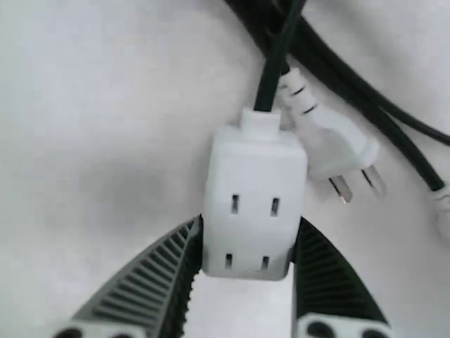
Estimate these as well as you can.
Side to side, the width of the white outlet block is about 3.1cm.
The loose two-prong plug has a depth from the camera of 11.4cm.
Measured point to point, the loose two-prong plug seen at (337, 147) and the white outlet block seen at (254, 177) are 3.6cm apart.
By my estimate, the white table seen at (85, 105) is 10.9cm from the camera.
The object referred to as the white outlet block is roughly 5.7cm long.
